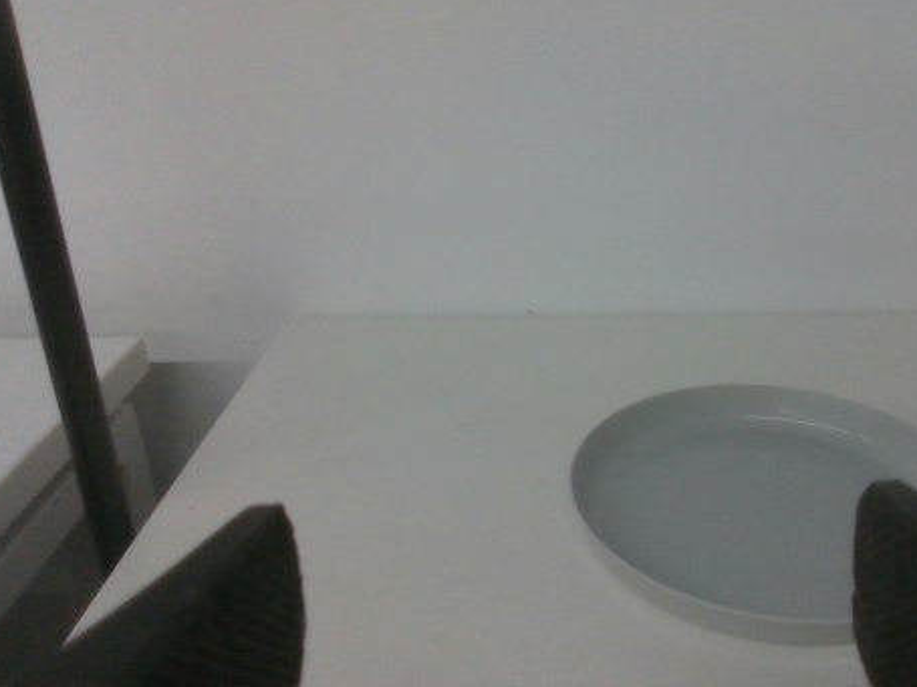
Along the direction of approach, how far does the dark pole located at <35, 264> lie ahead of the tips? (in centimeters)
27.6
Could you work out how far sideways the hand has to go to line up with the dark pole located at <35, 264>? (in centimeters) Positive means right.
-22.5
